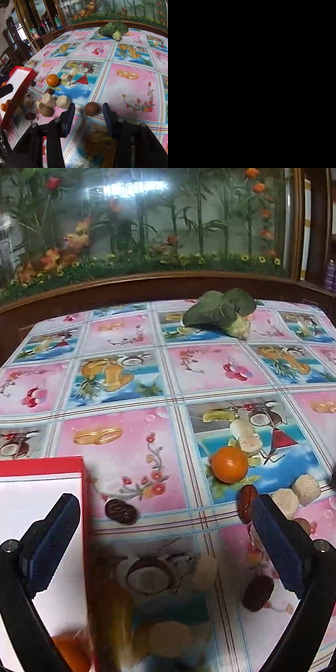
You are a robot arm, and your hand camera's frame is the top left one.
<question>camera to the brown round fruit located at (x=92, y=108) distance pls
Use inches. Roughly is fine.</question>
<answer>5in.</answer>
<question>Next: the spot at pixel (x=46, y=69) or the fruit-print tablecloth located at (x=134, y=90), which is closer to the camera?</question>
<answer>The fruit-print tablecloth located at (x=134, y=90).</answer>
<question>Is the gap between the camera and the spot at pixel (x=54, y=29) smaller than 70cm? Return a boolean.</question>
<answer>False</answer>
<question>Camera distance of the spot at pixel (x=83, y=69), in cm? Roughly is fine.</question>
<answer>21cm.</answer>
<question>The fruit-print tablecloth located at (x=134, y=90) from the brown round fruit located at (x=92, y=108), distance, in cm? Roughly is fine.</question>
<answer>9cm.</answer>
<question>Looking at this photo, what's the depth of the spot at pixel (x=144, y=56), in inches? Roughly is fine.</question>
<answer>7in.</answer>
